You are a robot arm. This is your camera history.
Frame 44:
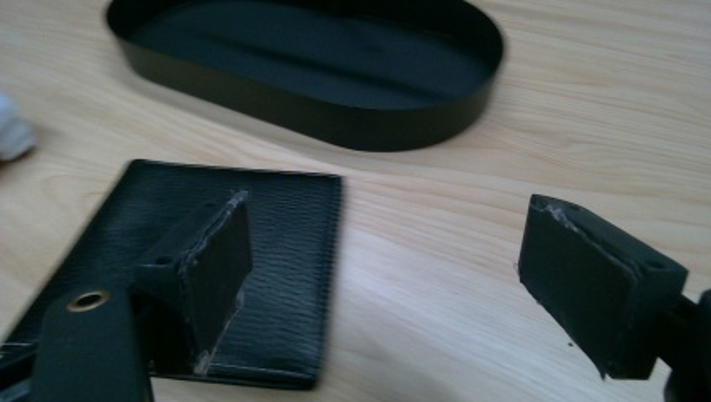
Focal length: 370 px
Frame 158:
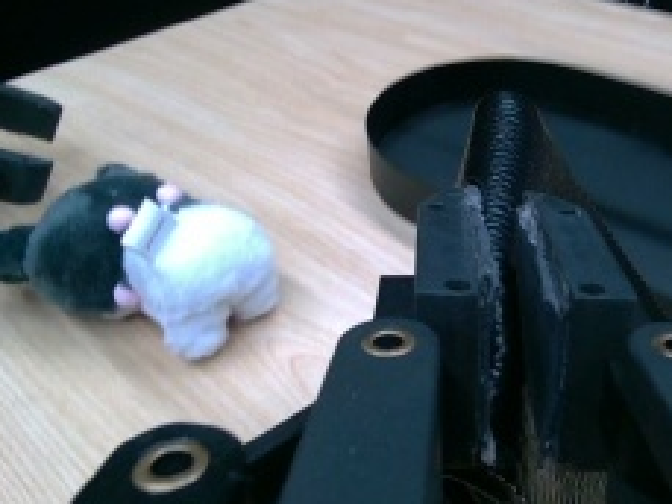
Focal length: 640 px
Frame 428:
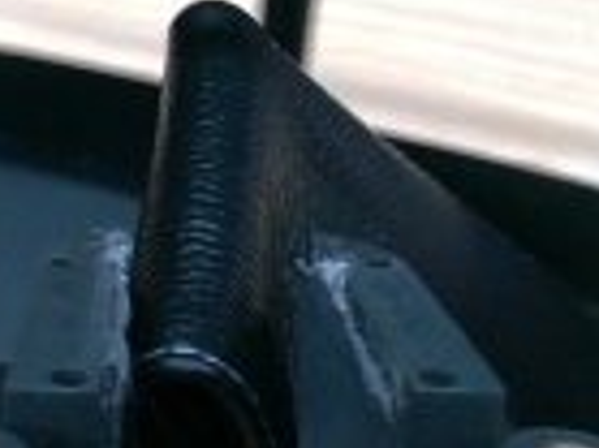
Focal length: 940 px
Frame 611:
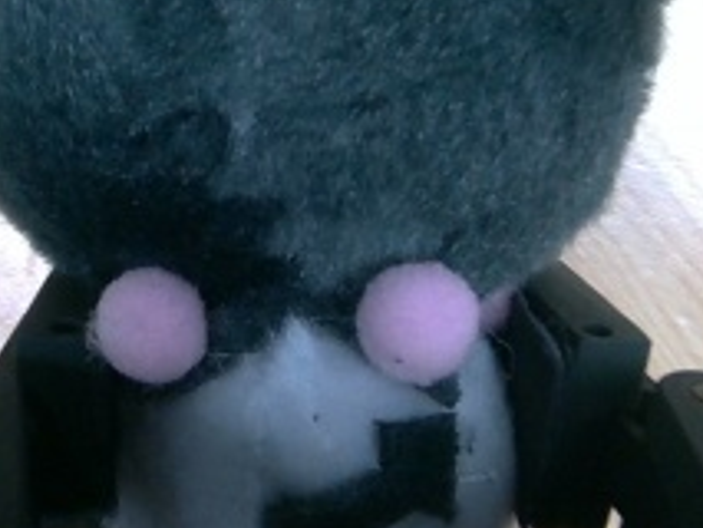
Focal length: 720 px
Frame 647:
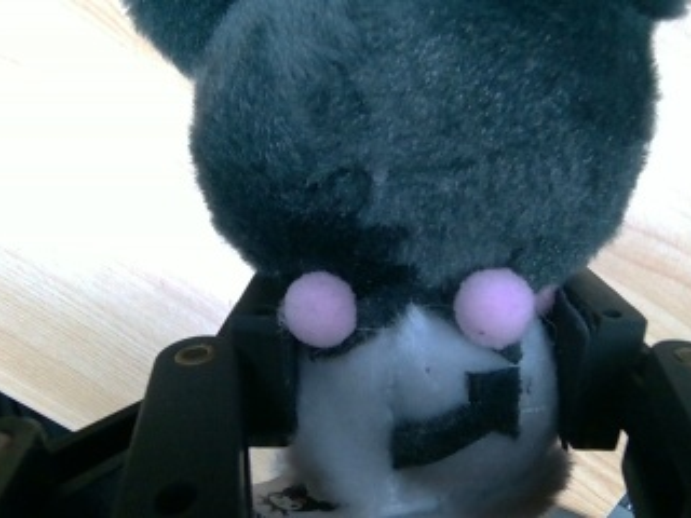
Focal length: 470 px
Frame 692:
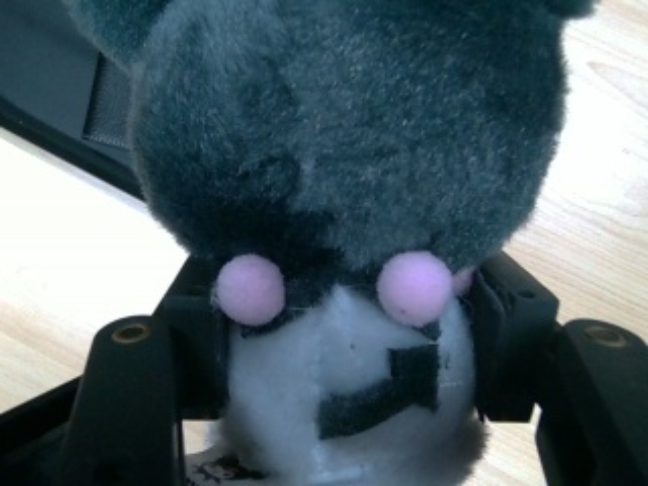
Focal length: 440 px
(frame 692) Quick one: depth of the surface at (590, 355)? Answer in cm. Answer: 6.7 cm
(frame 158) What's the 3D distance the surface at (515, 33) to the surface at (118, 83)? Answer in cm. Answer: 30.7 cm
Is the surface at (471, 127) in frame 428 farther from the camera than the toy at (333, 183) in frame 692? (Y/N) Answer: Y
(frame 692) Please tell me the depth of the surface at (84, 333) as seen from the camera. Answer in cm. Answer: 30.1 cm
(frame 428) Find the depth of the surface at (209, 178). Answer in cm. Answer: 11.1 cm
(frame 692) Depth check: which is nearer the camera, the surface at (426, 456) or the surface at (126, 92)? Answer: The surface at (426, 456)
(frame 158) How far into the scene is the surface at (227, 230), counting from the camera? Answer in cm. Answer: 25.3 cm
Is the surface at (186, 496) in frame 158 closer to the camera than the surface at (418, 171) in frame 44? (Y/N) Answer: Y
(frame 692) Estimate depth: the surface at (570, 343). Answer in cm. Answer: 7.0 cm
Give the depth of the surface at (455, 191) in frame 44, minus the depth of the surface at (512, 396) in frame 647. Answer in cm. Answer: 11.5 cm
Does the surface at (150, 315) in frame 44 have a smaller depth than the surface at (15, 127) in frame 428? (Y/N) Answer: Y
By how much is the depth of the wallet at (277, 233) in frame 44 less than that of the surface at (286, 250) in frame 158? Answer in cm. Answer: 14.3 cm
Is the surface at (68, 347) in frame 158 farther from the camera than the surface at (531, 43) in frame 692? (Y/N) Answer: Y
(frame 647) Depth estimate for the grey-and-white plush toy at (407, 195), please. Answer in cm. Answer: 6.6 cm
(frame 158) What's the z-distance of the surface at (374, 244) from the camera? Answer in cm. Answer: 30.9 cm
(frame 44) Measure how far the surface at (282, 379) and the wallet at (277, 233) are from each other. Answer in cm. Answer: 6.5 cm
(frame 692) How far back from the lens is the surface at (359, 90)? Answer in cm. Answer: 6.2 cm
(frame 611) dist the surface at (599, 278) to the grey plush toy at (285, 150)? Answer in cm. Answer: 9.3 cm
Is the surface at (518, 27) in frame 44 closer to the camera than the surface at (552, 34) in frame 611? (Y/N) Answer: N
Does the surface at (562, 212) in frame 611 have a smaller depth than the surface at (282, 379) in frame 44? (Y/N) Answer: Y
